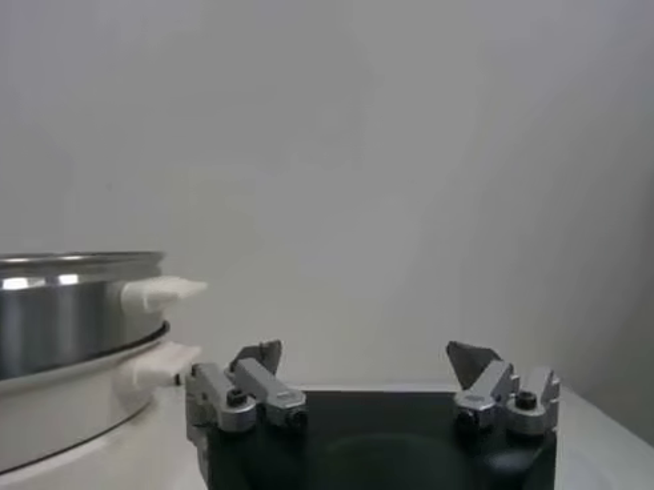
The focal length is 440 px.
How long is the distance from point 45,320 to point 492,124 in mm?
632

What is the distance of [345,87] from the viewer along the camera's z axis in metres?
0.69

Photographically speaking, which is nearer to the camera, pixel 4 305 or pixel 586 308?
pixel 4 305

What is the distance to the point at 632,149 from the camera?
2.181 ft

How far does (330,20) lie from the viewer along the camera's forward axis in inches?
27.04

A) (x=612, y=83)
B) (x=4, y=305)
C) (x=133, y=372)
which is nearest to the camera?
(x=4, y=305)

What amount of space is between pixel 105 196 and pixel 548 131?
710 millimetres

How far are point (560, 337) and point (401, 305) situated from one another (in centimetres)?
25.8

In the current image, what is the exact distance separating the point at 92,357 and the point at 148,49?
1.886ft

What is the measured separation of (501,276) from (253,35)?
0.54 meters

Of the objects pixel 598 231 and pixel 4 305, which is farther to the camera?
pixel 598 231

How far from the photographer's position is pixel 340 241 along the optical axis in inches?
27.55

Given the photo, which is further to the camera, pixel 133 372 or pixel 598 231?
pixel 598 231

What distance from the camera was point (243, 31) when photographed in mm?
698

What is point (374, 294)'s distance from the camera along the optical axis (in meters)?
0.70

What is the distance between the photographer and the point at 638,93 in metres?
0.66

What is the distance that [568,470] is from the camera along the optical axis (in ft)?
1.25

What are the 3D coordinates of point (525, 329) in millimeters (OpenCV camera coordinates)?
(316, 134, 685)

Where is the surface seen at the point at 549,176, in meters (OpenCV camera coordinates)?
(0.348, -0.107, 0.674)

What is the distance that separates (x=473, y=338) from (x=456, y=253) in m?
0.14

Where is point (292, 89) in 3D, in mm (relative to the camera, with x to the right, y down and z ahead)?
(-53, -243, 697)

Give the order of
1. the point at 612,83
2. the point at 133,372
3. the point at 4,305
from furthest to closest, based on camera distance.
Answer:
the point at 612,83, the point at 133,372, the point at 4,305

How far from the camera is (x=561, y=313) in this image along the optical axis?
681 mm
